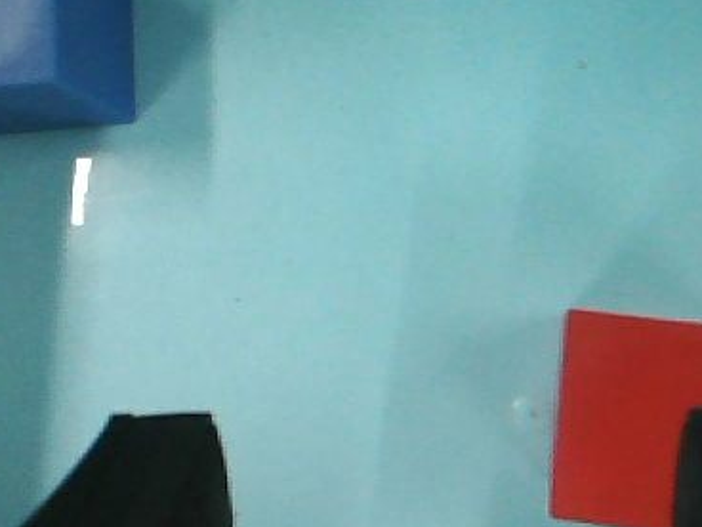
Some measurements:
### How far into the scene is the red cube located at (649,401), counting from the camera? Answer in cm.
Estimated at 16.1 centimeters.

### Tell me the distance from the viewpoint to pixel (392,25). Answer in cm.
Somewhere near 20.5 centimeters.

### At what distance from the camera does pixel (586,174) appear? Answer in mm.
Around 194 millimeters.

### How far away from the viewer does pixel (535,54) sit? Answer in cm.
Maybe 19.8 centimeters.

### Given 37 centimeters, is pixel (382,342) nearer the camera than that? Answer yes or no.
Yes.

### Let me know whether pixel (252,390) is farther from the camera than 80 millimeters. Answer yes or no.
Yes.

